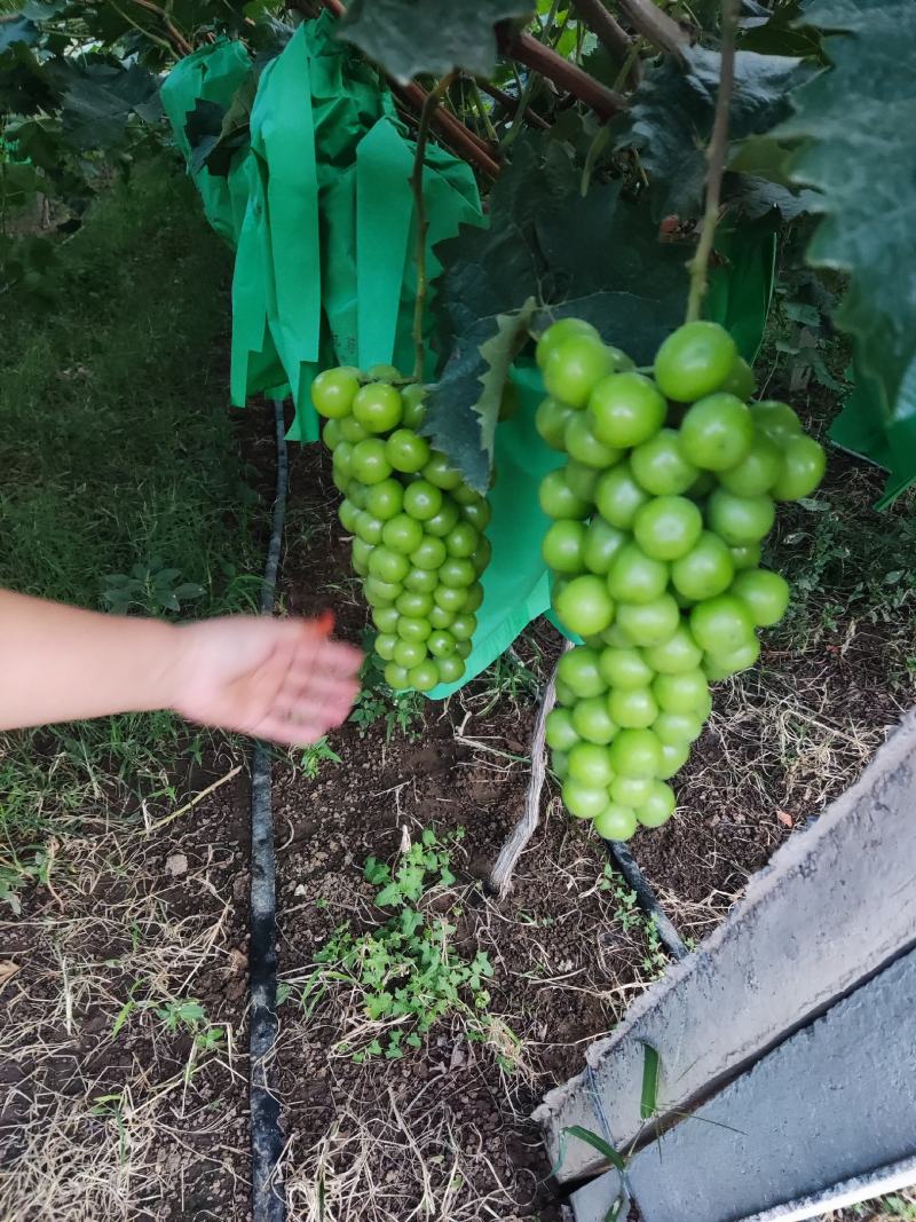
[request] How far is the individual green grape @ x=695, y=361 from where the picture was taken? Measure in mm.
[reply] Around 414 millimeters.
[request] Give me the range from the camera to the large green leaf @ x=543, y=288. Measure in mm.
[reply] Around 589 millimeters.
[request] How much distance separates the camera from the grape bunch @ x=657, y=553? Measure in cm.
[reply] Around 42.5 centimeters.
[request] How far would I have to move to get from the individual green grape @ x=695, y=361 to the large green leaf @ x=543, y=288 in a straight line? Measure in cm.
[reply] Around 19.6 centimeters.
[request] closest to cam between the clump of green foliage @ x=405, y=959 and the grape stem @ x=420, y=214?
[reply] The grape stem.
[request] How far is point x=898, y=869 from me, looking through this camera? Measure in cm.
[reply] Around 56.1 centimeters.
